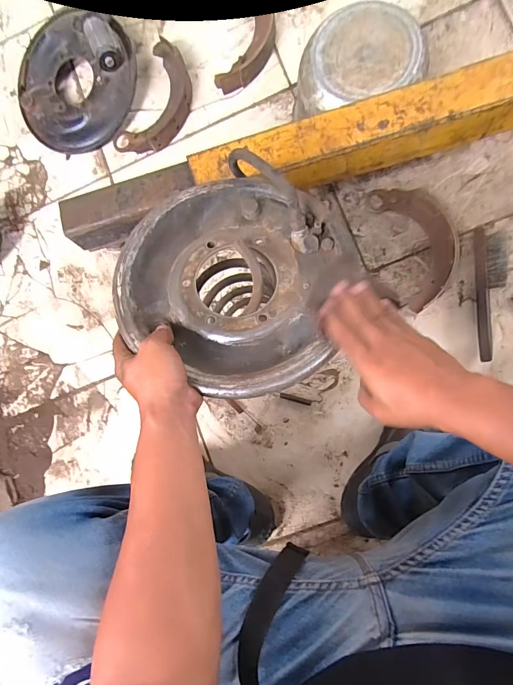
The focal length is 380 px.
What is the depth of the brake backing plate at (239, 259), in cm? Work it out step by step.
Edge pixels: (136, 227), (332, 357)
True span across the line of sight ≈ 26.1 cm
Apparent span = √((332 − 136)² + (357 − 227)²) = 235 px
Depth = focal length × true span ÷ apparent span = 380 × 26.1 ÷ 235 = 42.2 cm
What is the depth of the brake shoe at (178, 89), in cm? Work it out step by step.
Edge pixels: (169, 42), (123, 153)
True span across the line of sight ≈ 24.6 cm
Apparent span = √((169 − 123)² + (153 − 42)²) = 120 px
Depth = focal length × true span ÷ apparent span = 380 × 24.6 ÷ 120 = 77.9 cm
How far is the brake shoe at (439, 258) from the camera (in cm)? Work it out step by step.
Edge pixels: (375, 189), (422, 310)
True span across the line of sight ≈ 23.0 cm
Apparent span = √((422 − 375)² + (310 − 189)²) = 130 px
Depth = focal length × true span ÷ apparent span = 380 × 23.0 ÷ 130 = 67.2 cm
